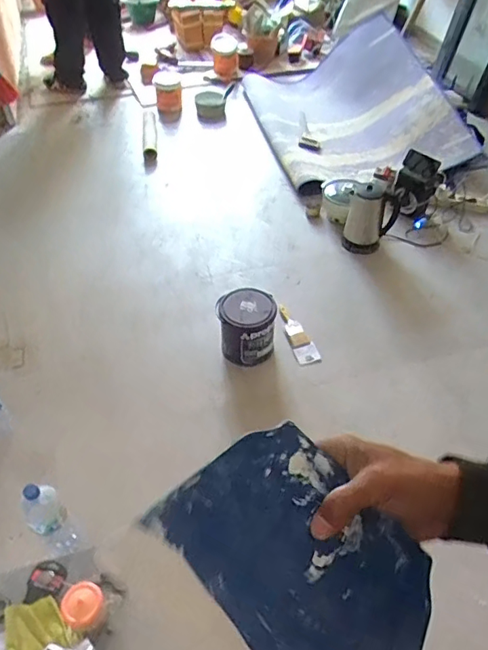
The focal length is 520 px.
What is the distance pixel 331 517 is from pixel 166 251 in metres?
1.82

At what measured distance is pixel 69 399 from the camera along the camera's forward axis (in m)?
1.65

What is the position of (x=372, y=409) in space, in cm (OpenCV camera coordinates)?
(43.8, 29.0, 177.8)

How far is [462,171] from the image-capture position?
2.34m

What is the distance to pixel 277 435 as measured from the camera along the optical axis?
14.09 inches

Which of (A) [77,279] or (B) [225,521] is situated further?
(A) [77,279]

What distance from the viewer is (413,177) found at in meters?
2.25

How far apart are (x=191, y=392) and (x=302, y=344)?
1.342ft

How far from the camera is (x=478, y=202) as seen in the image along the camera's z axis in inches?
89.69

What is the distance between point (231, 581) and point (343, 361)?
5.025 ft

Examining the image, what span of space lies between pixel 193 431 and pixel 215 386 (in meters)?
0.17

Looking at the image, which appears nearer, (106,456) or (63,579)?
(63,579)

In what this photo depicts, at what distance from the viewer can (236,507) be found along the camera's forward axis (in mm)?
333

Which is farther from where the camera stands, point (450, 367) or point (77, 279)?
point (77, 279)

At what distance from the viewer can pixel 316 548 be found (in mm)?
343

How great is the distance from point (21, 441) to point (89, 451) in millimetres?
197

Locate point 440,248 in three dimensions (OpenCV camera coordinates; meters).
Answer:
(0.799, -0.312, 2.118)

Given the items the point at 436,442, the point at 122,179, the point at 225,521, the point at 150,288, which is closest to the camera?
the point at 225,521

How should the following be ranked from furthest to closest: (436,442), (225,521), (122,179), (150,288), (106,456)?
(122,179) → (150,288) → (436,442) → (106,456) → (225,521)

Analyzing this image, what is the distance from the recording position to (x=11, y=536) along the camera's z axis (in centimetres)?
134.4

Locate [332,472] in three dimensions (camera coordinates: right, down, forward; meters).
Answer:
(0.062, 0.103, 0.365)

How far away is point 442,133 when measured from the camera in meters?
2.32

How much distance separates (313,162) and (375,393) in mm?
1197
